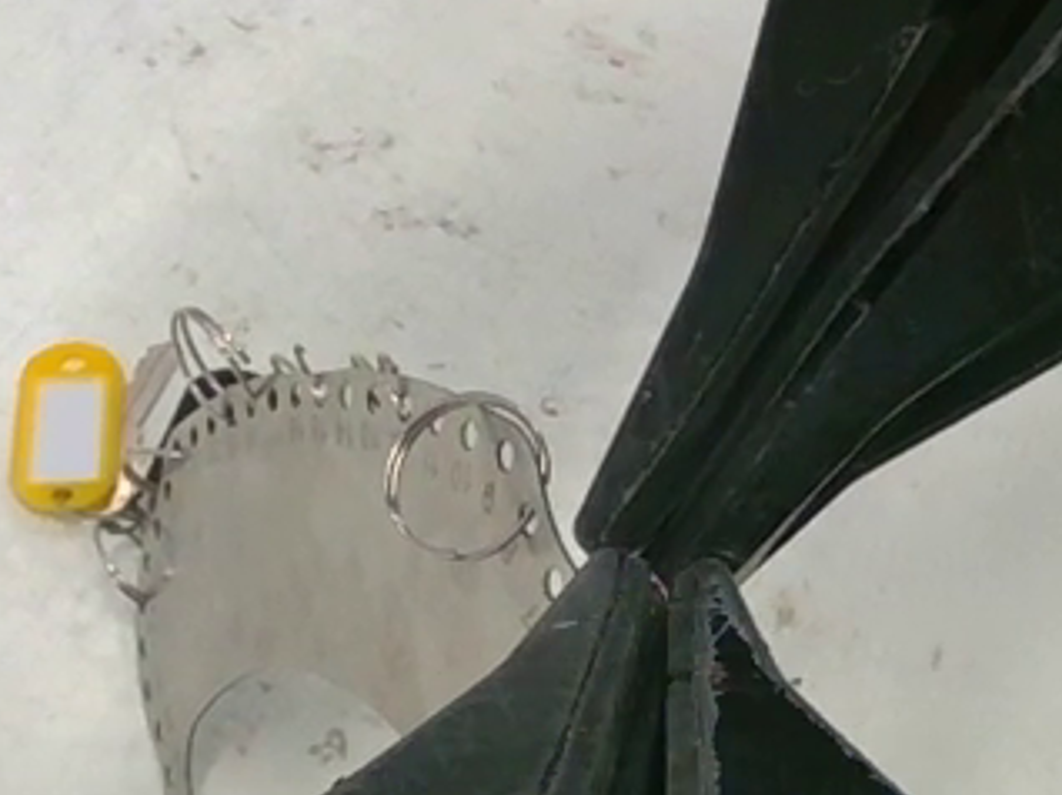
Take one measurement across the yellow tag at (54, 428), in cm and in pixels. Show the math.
True span ≈ 2.3 cm
Opposite edges: (16, 426), (123, 432)
Apparent span = √((123 - 16)² + (432 - 426)²) = 107 px
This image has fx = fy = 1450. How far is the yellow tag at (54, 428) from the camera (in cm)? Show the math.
Distance = focal length · true span / apparent span = 1450 · 2.3 / 107 = 31.2 cm
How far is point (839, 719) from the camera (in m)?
0.356
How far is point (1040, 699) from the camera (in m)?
0.381
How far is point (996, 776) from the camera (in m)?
0.361
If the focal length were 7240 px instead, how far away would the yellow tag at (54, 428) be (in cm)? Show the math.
Distance = focal length · true span / apparent span = 7240 · 2.3 / 107 = 155.6 cm
